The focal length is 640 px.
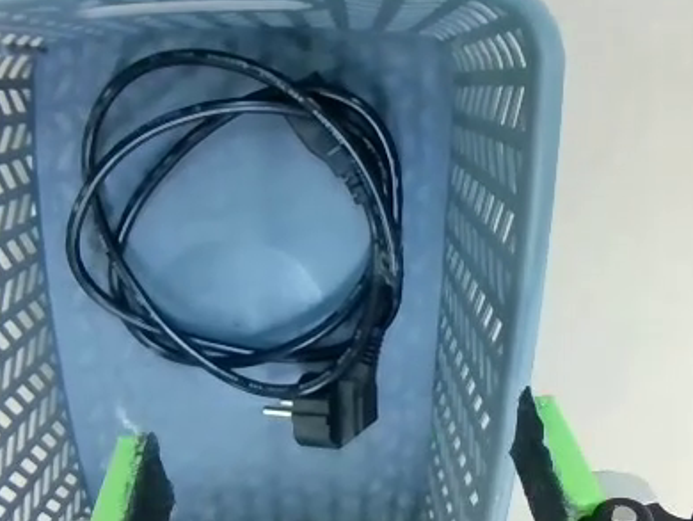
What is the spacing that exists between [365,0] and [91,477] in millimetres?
310

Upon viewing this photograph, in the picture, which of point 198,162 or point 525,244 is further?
point 198,162

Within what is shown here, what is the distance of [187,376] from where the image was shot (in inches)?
12.79

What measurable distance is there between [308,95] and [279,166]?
4.0 centimetres

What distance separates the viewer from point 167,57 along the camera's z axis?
264 mm

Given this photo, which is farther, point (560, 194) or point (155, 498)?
point (560, 194)

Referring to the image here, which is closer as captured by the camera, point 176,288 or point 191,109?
point 191,109

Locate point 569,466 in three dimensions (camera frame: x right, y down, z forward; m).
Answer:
(0.043, 0.039, 0.114)

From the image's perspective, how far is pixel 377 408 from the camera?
322 millimetres

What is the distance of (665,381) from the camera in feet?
1.048

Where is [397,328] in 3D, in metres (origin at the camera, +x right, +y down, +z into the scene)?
(0.025, 0.033, 0.311)

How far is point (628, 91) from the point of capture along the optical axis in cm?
28.2

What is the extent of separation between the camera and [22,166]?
0.911 feet

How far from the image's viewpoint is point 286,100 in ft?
0.887

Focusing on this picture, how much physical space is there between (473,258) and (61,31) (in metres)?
0.191

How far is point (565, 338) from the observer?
0.314m

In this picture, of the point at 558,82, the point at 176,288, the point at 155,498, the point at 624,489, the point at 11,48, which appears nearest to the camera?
the point at 624,489

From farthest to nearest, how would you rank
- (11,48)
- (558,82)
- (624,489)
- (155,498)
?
(11,48) > (558,82) > (155,498) > (624,489)

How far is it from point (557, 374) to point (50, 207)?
27.1cm

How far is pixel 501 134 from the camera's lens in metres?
0.193

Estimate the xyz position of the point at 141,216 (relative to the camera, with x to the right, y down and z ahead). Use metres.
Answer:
(-0.099, -0.022, 0.300)

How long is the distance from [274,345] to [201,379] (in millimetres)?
44

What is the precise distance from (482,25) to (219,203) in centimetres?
15.8
